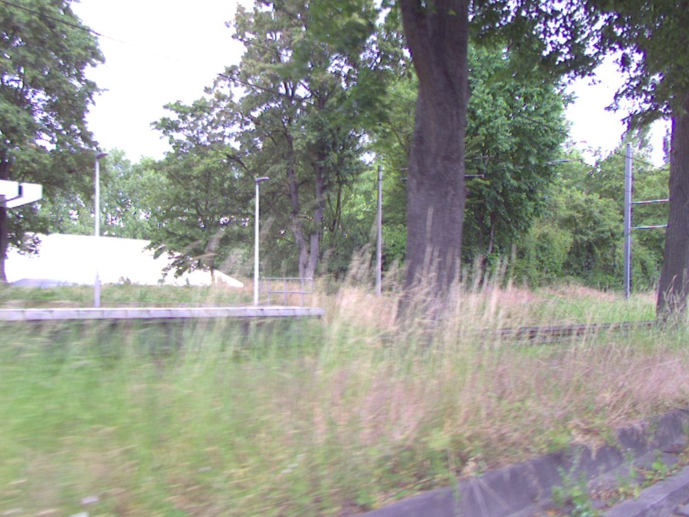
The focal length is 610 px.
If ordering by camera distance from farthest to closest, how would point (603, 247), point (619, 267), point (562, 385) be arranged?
1. point (619, 267)
2. point (603, 247)
3. point (562, 385)

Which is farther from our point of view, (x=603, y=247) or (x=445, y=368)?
(x=603, y=247)

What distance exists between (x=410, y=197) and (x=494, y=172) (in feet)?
78.8

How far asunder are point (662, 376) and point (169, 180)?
2263cm

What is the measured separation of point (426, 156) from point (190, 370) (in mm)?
3853

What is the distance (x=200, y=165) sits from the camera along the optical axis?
21426 mm

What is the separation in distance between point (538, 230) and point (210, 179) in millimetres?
21966

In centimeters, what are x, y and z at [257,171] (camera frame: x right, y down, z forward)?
(-359, -340, 2493)

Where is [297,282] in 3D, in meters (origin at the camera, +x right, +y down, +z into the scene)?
(-1.84, 0.89, 23.45)

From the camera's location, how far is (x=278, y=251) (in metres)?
30.8

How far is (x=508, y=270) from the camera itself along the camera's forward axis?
35.1 meters

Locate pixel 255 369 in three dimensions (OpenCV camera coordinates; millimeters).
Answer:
(-658, 787, 4446)

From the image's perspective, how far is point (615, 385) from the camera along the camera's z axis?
5.88m

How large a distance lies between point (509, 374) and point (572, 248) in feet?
136

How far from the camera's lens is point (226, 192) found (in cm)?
2618

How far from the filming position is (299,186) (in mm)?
26565

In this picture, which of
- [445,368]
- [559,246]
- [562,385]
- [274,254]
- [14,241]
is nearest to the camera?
[445,368]

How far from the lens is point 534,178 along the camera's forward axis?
30.4 m

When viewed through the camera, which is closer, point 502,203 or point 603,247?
point 502,203

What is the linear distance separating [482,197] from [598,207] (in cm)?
1702

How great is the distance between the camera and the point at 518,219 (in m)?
33.6

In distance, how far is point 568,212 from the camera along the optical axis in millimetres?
42659
